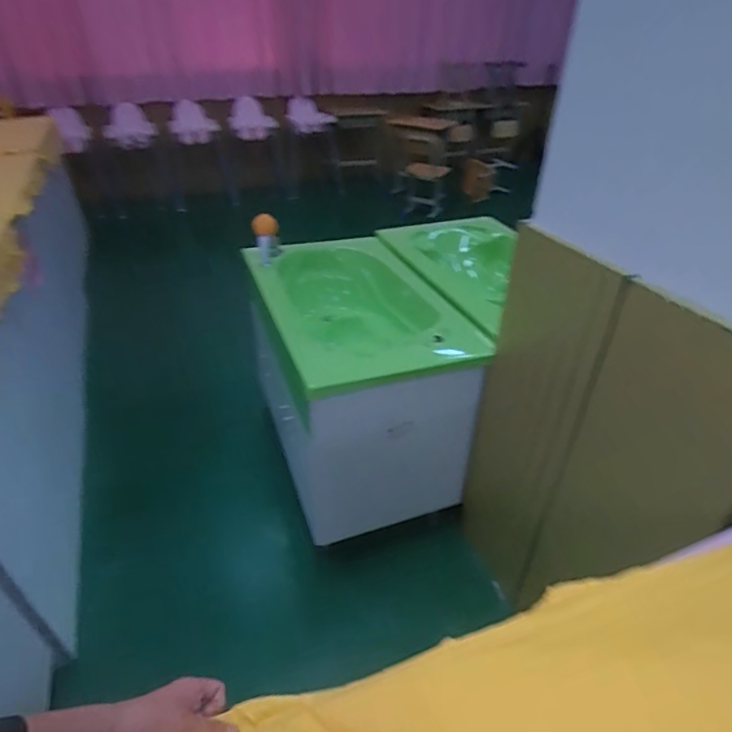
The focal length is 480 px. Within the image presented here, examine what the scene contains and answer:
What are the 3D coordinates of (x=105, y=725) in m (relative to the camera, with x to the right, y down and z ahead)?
(-0.245, 0.338, 0.451)

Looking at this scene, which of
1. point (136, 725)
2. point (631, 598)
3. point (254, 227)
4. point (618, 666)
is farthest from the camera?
point (254, 227)

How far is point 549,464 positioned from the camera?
125.0 centimetres

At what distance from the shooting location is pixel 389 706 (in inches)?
19.44

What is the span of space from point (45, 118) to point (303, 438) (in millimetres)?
1903

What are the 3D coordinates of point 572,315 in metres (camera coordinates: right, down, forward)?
(0.447, -0.110, 1.034)

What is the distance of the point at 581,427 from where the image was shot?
1.08 m

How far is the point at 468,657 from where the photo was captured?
20.90 inches

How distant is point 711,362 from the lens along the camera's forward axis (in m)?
0.89

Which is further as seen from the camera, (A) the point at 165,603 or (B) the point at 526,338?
(A) the point at 165,603

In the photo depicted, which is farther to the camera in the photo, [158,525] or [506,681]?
[158,525]

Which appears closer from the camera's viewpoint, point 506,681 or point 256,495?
point 506,681

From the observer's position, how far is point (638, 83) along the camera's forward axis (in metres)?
0.88

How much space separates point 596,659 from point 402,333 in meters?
1.22

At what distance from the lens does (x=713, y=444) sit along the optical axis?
0.95 metres

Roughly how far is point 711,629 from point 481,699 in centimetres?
29.4

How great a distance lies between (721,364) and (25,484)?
182.0cm

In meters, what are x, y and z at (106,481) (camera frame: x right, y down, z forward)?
(-0.878, 0.392, 1.617)

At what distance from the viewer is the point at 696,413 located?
940 millimetres

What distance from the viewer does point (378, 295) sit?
5.543 ft

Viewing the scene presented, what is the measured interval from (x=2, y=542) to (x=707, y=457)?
1875 millimetres

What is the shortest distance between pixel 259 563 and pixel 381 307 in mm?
993

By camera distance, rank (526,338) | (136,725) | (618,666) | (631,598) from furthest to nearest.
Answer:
(526,338), (631,598), (618,666), (136,725)
